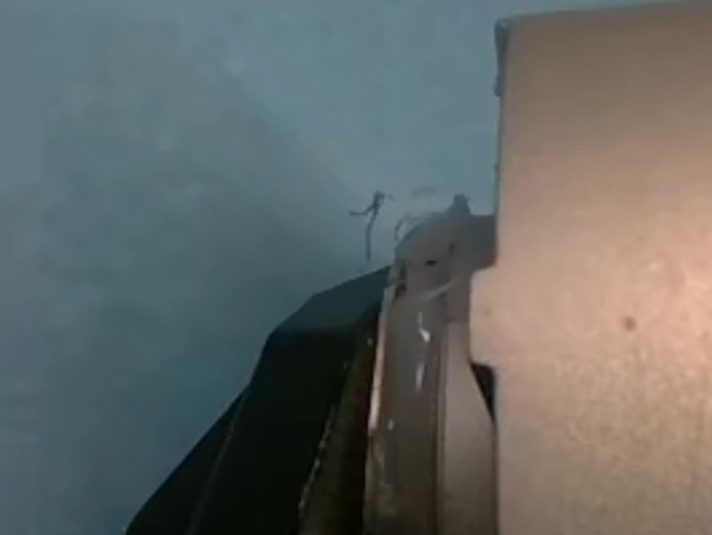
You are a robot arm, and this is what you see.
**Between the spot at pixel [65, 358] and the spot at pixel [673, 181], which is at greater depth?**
The spot at pixel [65, 358].

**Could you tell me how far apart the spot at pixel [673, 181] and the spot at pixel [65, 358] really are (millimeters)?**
Roughly 71 mm.

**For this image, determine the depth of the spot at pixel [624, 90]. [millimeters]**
Roughly 80 mm.

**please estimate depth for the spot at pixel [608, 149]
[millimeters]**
Roughly 77 mm.

